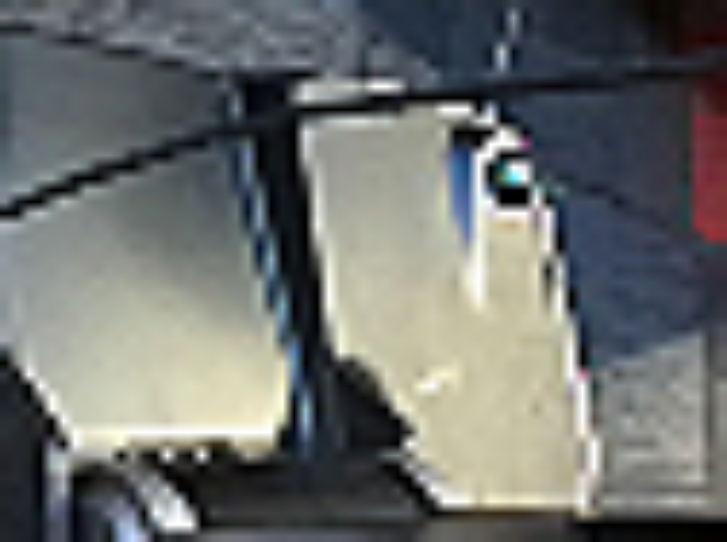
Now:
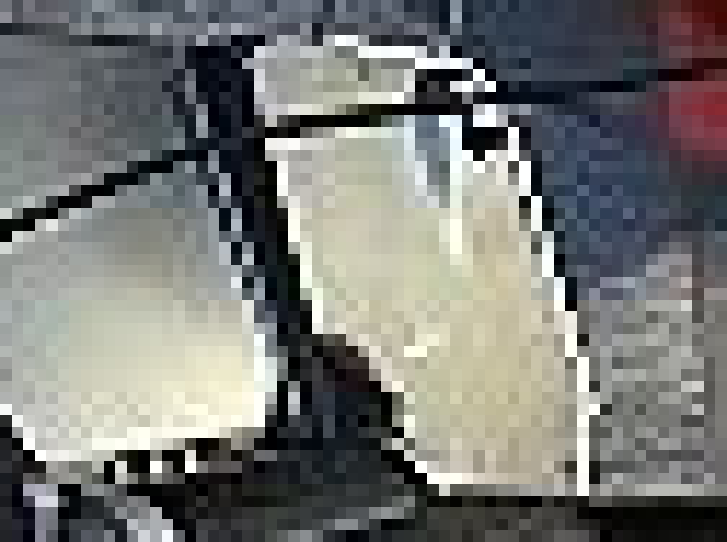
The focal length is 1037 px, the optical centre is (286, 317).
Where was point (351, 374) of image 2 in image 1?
[364, 395]
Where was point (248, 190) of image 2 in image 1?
[281, 215]
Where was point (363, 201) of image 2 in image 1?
[390, 238]
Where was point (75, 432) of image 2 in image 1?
[96, 414]
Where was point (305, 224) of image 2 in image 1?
[335, 253]
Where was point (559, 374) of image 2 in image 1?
[567, 430]
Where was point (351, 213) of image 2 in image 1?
[378, 247]
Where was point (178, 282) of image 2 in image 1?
[205, 289]
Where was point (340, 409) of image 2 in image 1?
[351, 426]
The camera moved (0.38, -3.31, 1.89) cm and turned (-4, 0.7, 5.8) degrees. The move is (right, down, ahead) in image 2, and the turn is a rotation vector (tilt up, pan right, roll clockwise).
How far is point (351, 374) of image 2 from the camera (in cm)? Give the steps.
Same point in image 1: (364, 395)
Lens distortion: small
Corrected for the turn = (364, 395) rotated by (4, -0.7, -5.8) degrees = (355, 315)
Shift in y = 315 - 374 = -59 px
Pixels from centre = 315 - 317 = -2 px
Depth = (focal length * move down - pixels from centre * move ahead) / shift = (1037 * (-3.31) - (-2) * 1.89) / (-59) = (-3432.47 - (-3.78)) / (-59) = -3428.69 / (-59) = 58.1 cm
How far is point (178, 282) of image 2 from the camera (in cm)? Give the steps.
Same point in image 1: (205, 289)
Lens distortion: small
Corrected for the turn = (205, 289) rotated by (4, -0.7, -5.8) degrees = (186, 225)
Shift in y = 225 - 282 = -57 px
Pixels from centre = 225 - 317 = -92 px
Depth = (focal length * move down - pixels from centre * move ahead) / shift = (1037 * (-3.31) - (-92) * 1.89) / (-57) = (-3432.47 - (-173.88)) / (-57) = -3258.59 / (-57) = 57.2 cm
